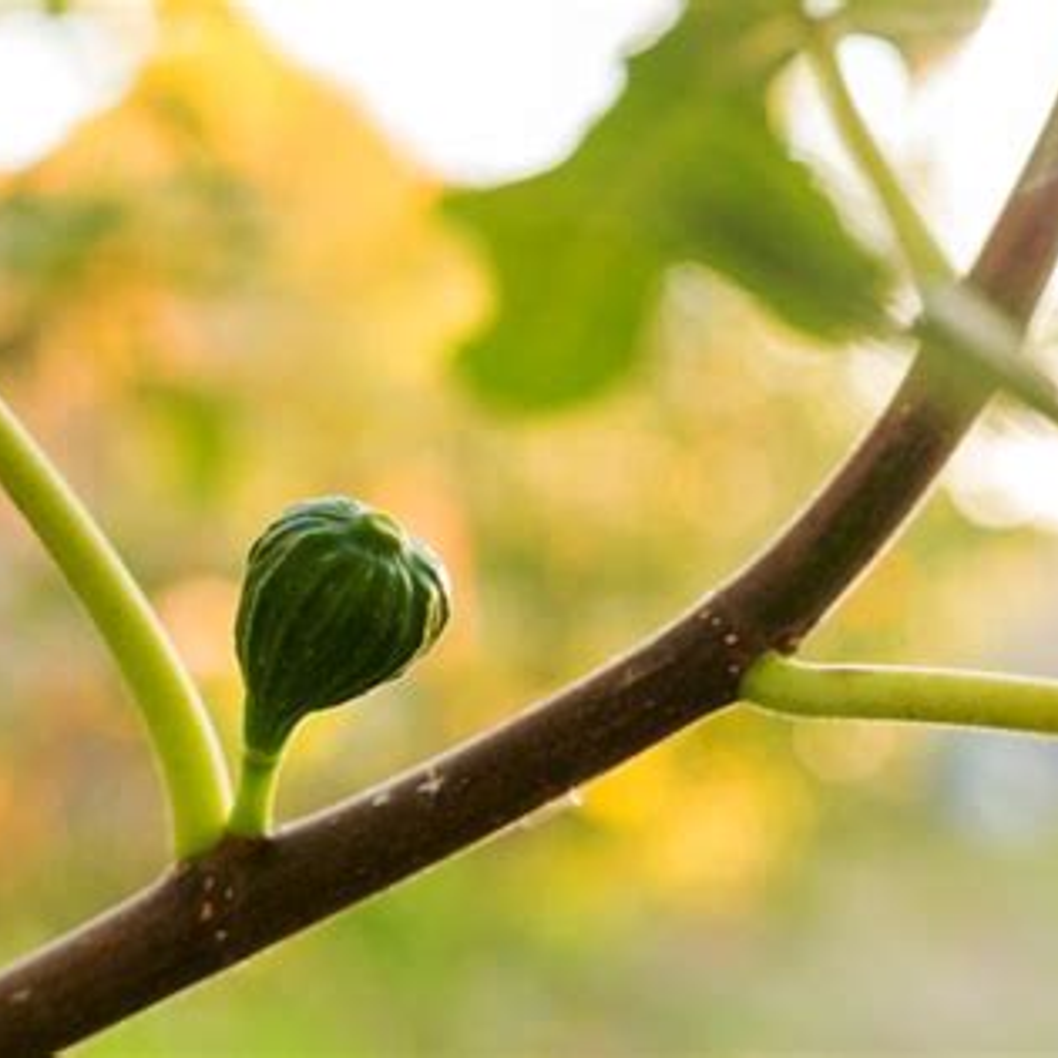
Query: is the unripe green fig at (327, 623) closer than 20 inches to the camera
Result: Yep
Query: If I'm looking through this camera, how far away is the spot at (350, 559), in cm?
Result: About 40.5 centimeters.
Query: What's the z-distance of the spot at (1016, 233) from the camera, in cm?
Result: Depth: 38.4 centimeters.
